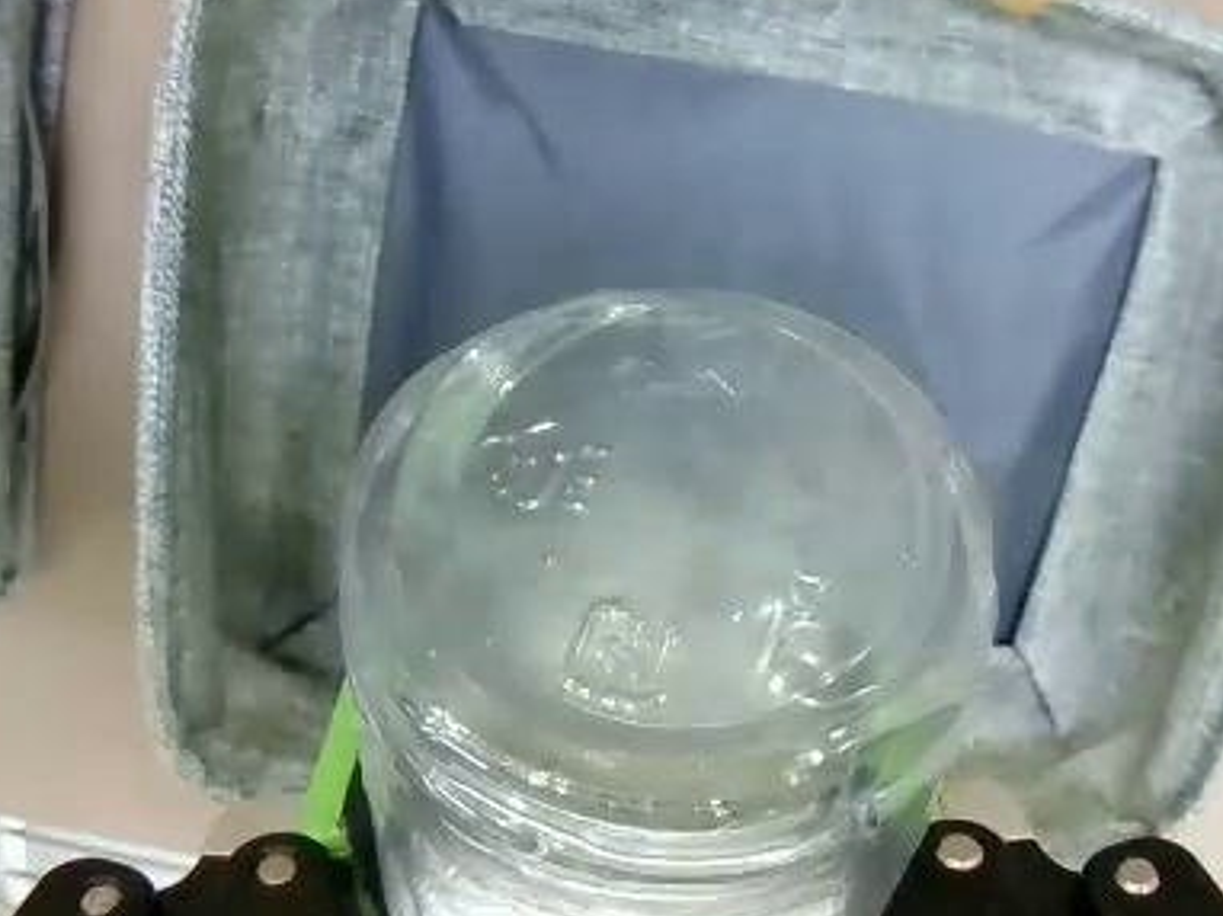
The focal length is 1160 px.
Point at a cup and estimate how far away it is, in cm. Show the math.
Pixel: (664, 584)
Edges: (354, 700), (979, 691)
Apparent span = sqrt((979 - 354)^2 + (700 - 691)^2) = 625 px
Real span ≈ 5.9 cm
Depth = focal length * real span / apparent span = 1160 * 5.9 / 625 = 11.0 cm
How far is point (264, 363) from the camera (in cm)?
29.8
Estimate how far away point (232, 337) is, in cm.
28.7
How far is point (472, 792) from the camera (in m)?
0.098
